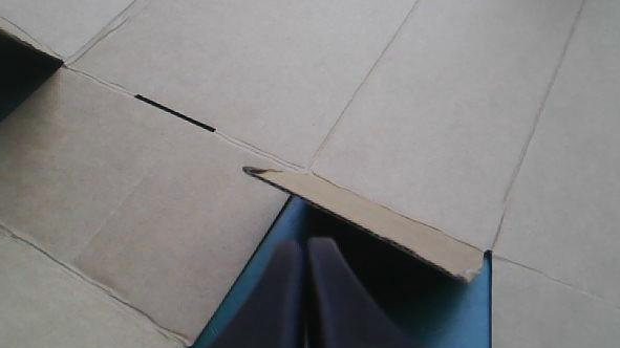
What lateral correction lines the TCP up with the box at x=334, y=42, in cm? 2.4 cm right
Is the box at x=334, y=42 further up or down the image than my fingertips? up
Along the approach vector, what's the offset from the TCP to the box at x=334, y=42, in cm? 24.1 cm
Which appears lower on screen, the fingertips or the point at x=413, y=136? the fingertips
